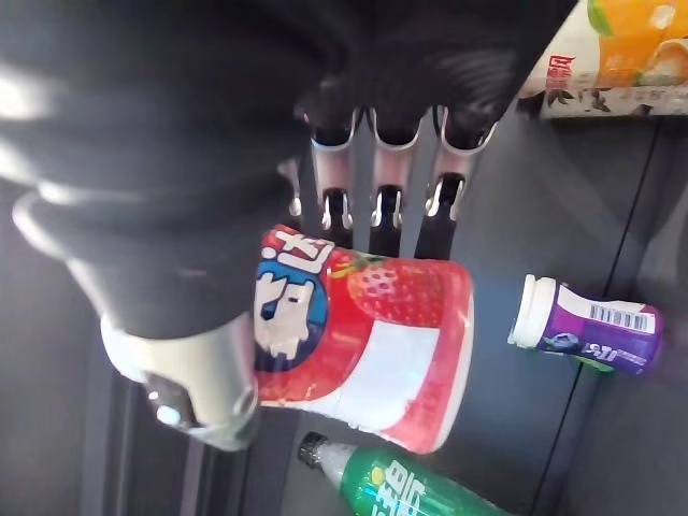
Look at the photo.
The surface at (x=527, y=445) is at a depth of 32.2 centimeters.
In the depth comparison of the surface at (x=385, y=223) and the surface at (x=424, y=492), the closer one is the surface at (x=385, y=223).
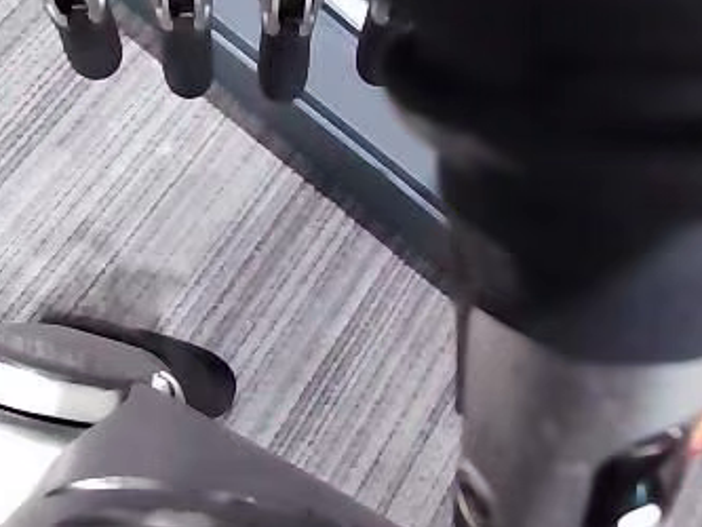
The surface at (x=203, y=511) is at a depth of 13.1 centimeters.
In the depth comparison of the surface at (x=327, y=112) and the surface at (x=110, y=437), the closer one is the surface at (x=110, y=437).
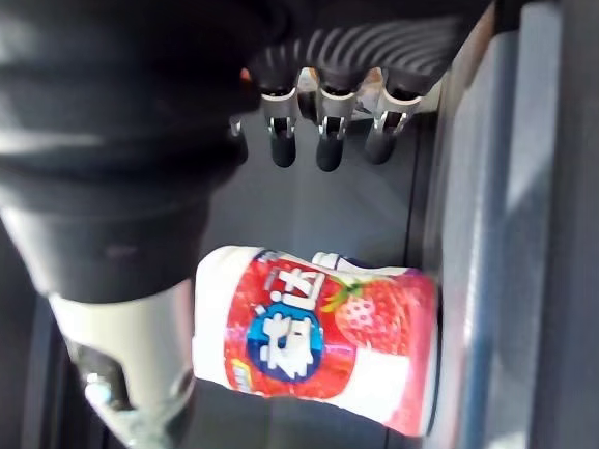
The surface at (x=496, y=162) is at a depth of 8.7 centimeters.
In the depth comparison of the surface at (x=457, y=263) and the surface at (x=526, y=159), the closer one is the surface at (x=526, y=159).
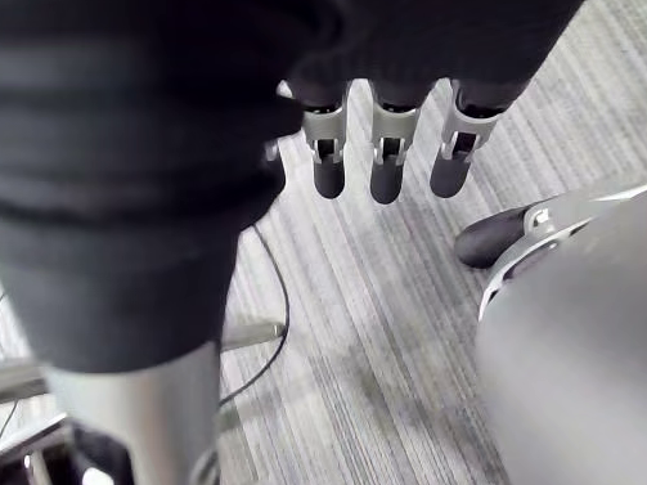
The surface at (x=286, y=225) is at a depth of 69.2 centimeters.
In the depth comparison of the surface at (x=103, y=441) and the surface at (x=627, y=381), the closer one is the surface at (x=103, y=441).
